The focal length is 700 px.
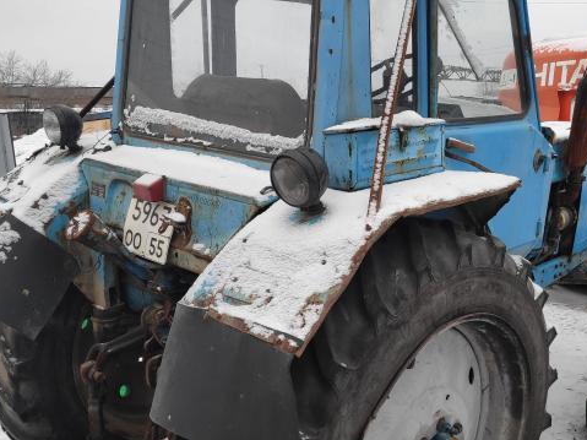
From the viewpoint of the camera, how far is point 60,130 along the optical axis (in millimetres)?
3032

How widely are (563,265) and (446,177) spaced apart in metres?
1.93

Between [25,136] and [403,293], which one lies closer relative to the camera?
[403,293]

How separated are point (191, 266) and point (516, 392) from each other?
1.33 m

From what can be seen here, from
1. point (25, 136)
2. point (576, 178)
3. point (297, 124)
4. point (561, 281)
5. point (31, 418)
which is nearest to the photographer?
point (297, 124)

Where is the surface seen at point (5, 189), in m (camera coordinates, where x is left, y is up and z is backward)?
(1.18, 0.12, -3.07)

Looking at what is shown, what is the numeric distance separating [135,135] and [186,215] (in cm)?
71

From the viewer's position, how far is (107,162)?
2.75 m

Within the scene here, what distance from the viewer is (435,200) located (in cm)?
205

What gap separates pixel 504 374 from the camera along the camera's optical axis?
104 inches

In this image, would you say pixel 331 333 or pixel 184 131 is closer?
pixel 331 333

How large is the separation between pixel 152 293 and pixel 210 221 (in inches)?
18.6

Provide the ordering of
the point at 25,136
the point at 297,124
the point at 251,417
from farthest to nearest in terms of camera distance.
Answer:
the point at 25,136 > the point at 297,124 > the point at 251,417

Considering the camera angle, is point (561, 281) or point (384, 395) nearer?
point (384, 395)

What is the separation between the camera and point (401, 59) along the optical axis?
2.07 meters

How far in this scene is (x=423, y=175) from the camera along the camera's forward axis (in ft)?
7.67

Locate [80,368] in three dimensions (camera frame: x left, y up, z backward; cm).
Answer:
(84, -59, -287)

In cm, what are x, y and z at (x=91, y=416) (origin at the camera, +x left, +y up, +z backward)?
(74, -73, -265)

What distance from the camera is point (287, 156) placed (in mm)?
1906

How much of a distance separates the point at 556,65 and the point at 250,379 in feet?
18.3

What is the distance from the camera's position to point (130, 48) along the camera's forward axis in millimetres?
3005

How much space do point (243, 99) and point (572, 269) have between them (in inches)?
97.2

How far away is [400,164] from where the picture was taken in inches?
88.8
